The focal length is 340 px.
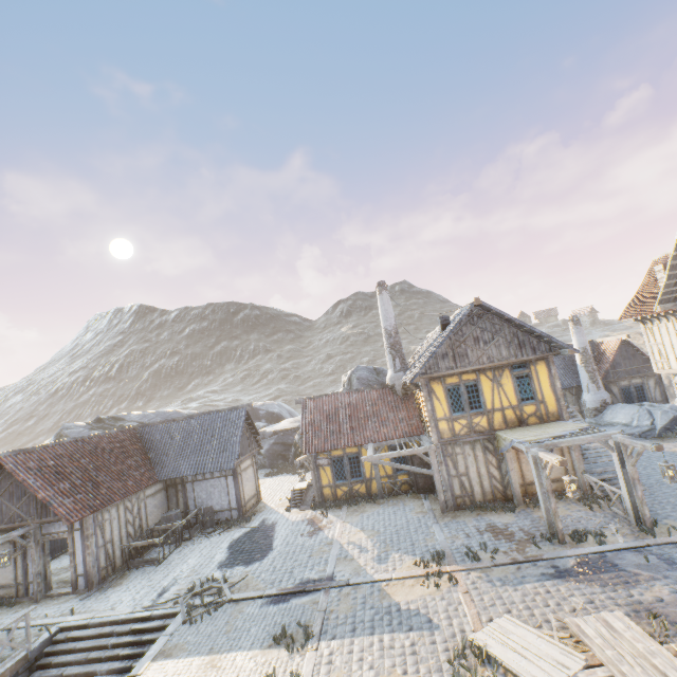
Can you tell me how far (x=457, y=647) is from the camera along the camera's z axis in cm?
760

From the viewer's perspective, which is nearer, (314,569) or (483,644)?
(483,644)

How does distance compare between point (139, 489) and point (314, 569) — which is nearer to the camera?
point (314, 569)

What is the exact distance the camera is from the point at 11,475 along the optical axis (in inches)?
559

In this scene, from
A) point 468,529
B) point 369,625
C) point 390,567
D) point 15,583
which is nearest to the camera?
point 369,625

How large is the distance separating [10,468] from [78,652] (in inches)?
290

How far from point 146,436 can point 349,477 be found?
1265 centimetres

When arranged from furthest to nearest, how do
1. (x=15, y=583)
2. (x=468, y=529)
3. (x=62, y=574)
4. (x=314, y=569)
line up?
1. (x=62, y=574)
2. (x=15, y=583)
3. (x=468, y=529)
4. (x=314, y=569)

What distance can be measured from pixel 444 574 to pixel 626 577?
4726 millimetres

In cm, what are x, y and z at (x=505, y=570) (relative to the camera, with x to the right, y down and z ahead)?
(501, 698, 1018)

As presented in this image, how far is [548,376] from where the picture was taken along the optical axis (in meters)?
15.0

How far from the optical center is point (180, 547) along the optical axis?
53.6 ft

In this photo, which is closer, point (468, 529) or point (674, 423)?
point (468, 529)

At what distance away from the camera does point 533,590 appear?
9.12 m

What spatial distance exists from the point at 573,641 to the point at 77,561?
56.3ft

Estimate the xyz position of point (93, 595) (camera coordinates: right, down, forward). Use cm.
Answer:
(-959, 1004, 1325)

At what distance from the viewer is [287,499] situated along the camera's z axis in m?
20.6

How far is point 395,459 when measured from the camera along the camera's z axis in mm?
18281

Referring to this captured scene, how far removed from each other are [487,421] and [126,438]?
19748 millimetres

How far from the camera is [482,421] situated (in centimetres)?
1512

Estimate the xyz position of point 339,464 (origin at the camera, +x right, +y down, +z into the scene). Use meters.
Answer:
(0.03, 6.93, 18.56)

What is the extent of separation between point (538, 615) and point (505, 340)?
9.91 metres

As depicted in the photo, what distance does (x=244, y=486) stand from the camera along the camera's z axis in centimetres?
1947
